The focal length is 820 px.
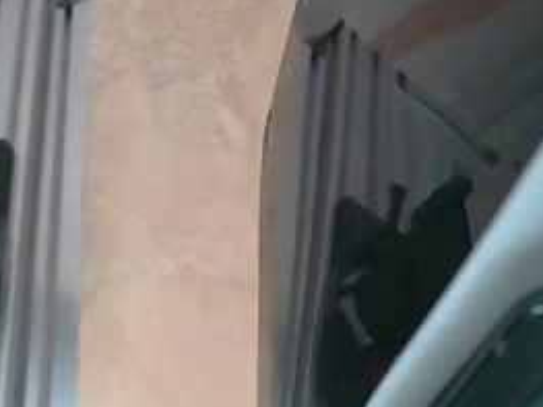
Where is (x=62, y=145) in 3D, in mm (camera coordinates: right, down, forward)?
(-151, -41, 603)

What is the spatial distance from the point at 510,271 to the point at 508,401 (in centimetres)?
1.1

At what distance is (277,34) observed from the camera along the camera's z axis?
0.611 m

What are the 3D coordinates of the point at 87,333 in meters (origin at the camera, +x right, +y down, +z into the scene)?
(-0.110, 0.079, 0.492)

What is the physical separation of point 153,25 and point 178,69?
0.202 ft

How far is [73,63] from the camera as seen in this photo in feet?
2.166

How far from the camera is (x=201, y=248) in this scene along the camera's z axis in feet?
1.662

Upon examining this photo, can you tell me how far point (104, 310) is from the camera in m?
0.498

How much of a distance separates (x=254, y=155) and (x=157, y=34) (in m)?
0.168

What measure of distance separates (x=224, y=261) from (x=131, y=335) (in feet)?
0.232

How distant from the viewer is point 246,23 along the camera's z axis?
0.628 m

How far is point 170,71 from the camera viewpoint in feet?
2.026

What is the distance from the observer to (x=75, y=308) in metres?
0.507

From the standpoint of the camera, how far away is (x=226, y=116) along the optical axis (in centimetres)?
57.2

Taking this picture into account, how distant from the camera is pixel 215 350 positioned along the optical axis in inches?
18.08

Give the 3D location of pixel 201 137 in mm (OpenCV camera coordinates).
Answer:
(-48, -45, 567)

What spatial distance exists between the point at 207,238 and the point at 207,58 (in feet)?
0.547
